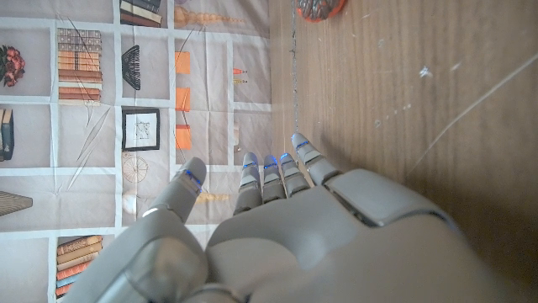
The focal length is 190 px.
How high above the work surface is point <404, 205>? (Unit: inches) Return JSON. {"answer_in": 1.3}
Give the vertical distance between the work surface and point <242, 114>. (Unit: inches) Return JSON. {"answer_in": 3.4}
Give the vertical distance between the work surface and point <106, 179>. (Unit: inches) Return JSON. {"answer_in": 17.7}
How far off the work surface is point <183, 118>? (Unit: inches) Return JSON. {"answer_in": 9.8}
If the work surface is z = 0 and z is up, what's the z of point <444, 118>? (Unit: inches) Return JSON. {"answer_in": 0.0}
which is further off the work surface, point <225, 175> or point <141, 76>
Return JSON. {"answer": "point <141, 76>"}
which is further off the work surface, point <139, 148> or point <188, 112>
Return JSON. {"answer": "point <139, 148>"}
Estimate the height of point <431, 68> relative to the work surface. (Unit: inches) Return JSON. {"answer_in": 0.0}
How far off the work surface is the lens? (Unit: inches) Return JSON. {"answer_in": 3.3}
